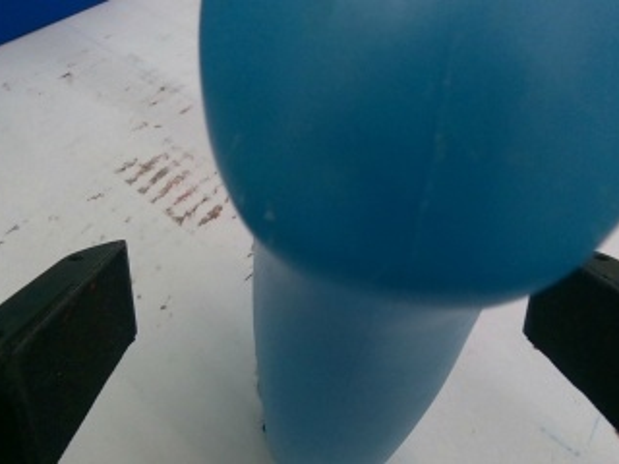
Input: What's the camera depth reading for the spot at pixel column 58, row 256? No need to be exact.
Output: 20 centimeters or so.
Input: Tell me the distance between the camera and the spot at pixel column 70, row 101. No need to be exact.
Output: 28 centimeters from the camera.
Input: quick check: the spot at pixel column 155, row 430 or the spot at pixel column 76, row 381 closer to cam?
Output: The nearer one is the spot at pixel column 76, row 381.
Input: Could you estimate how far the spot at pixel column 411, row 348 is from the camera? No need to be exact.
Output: It's about 6 centimeters away.
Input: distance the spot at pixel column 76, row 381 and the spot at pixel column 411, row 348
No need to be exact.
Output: ~6 centimeters
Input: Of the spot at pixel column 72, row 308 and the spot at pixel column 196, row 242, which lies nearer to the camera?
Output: The nearer one is the spot at pixel column 72, row 308.
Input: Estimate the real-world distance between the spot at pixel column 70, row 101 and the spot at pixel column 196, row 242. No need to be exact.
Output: Just about 16 centimeters.
